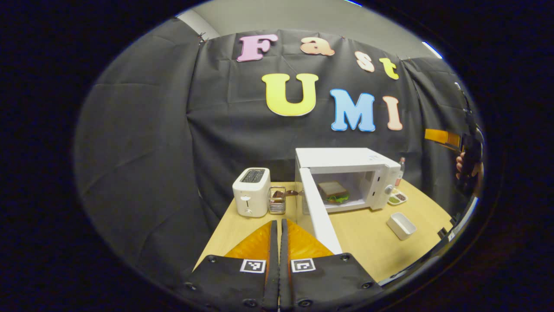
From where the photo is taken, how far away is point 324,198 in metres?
0.611

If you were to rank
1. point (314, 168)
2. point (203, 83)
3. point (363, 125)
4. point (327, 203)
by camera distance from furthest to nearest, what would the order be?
point (363, 125) > point (203, 83) > point (327, 203) > point (314, 168)

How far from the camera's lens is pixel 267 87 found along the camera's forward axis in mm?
722

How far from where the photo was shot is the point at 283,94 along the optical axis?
0.738m

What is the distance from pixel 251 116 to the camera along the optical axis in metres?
0.759

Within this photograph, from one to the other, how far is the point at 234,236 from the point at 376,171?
0.641m

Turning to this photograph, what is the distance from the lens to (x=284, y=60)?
0.675 meters

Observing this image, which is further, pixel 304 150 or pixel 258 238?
pixel 304 150

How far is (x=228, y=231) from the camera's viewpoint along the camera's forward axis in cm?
46.0

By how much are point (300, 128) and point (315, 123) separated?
0.106m

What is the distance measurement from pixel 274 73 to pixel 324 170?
2.331ft

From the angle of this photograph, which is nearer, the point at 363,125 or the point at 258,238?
the point at 258,238

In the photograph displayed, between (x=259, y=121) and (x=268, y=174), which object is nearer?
(x=268, y=174)

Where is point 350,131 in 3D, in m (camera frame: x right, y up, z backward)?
(0.491, 0.209, -0.815)

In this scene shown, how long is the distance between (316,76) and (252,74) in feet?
1.321

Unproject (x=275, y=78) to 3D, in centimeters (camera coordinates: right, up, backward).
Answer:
(-1.1, 55.5, -71.0)

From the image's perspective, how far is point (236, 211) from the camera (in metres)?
0.593

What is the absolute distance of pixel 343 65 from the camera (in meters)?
0.667

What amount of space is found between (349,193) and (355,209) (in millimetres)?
100

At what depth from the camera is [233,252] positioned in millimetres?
77

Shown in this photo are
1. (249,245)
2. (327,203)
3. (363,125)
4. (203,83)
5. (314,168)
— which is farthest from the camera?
(363,125)

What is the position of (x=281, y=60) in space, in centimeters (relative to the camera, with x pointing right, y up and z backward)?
(3.0, 72.6, -67.5)

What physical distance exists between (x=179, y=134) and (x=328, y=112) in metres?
0.909
